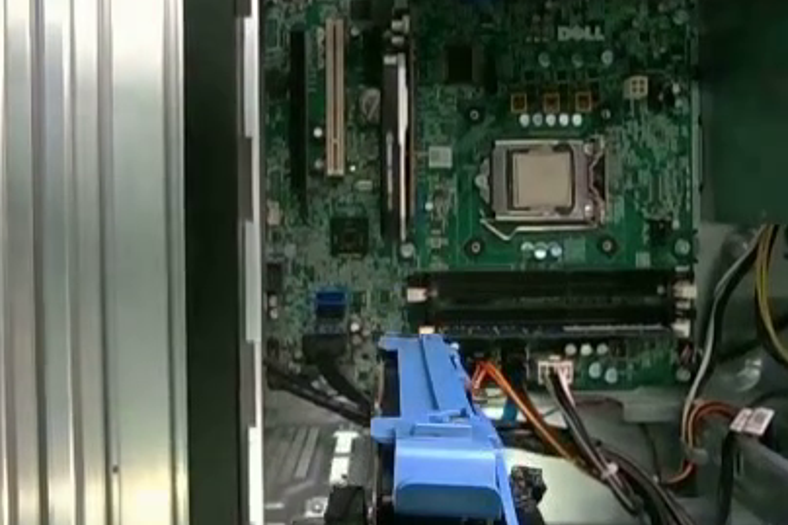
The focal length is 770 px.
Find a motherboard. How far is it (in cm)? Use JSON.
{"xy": [478, 164], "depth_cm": 43.6}
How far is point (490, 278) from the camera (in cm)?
43.0
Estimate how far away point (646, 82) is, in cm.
42.7
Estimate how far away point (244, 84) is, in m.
0.286
